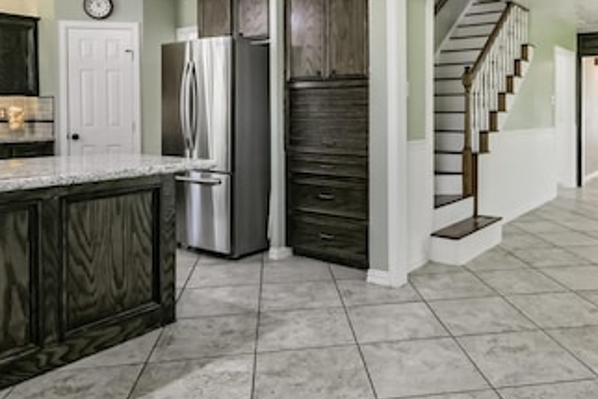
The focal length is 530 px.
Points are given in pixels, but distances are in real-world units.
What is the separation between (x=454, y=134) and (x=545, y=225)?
138 centimetres

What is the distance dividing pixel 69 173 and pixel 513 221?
4522 mm

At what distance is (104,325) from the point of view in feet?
9.58

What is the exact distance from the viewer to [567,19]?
667 centimetres

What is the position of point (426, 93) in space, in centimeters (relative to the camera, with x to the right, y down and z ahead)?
(101, -84, 397)

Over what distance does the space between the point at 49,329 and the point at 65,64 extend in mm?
3958

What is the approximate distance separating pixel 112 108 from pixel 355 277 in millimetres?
3597

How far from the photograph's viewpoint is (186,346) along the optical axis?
9.67 ft

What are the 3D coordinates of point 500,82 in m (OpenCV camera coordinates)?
(2.17, -1.25, 5.29)

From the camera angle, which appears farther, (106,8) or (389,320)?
(106,8)

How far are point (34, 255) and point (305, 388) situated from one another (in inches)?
53.7

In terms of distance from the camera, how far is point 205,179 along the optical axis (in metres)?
4.46

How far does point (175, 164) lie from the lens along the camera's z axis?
9.78ft

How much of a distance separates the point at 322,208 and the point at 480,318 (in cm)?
156

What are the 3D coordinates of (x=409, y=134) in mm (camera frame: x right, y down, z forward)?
(838, -493, 3835)

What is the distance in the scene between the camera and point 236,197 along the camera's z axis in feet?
14.4

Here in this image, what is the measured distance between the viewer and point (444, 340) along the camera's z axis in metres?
2.83

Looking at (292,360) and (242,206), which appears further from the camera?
(242,206)

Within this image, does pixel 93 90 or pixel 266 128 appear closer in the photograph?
pixel 266 128

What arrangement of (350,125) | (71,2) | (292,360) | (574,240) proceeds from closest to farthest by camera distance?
(292,360)
(350,125)
(574,240)
(71,2)

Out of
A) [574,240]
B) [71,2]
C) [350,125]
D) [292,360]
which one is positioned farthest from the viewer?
[71,2]

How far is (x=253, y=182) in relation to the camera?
4470 millimetres

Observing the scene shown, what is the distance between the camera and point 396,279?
12.1 feet
